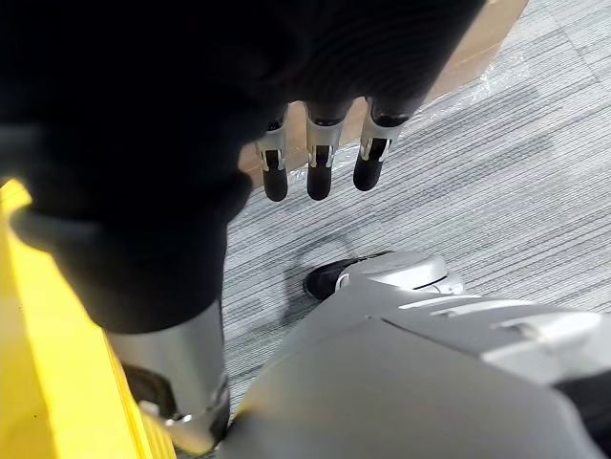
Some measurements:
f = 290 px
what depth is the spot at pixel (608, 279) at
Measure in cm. 46.6 centimeters
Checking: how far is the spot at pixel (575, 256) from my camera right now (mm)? 479 millimeters
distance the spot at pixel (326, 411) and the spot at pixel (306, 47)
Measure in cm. 8.5 centimeters
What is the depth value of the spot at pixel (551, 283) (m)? 0.480 meters
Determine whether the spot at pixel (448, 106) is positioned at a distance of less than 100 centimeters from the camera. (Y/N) Y
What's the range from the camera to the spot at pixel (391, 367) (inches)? 3.0 inches
